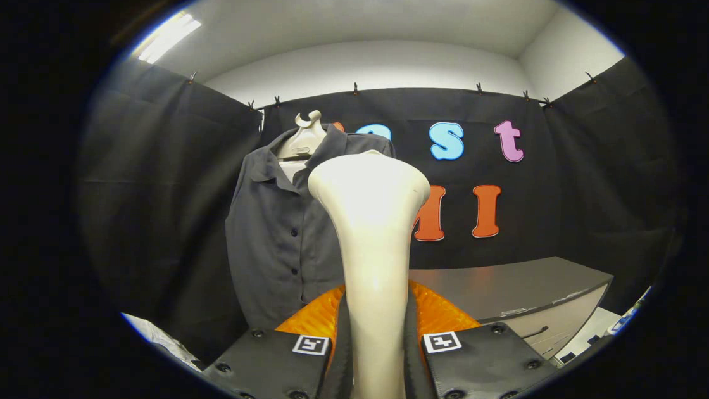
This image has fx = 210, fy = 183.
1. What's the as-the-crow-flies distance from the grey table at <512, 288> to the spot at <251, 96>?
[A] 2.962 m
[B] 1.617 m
A
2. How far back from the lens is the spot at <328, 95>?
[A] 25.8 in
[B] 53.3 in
B
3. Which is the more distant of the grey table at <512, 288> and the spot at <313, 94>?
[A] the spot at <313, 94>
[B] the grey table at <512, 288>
A
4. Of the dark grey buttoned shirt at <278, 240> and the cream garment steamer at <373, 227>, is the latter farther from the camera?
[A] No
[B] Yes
A
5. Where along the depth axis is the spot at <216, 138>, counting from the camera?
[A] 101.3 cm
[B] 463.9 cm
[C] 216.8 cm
A
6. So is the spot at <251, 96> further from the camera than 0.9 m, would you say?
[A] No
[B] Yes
B
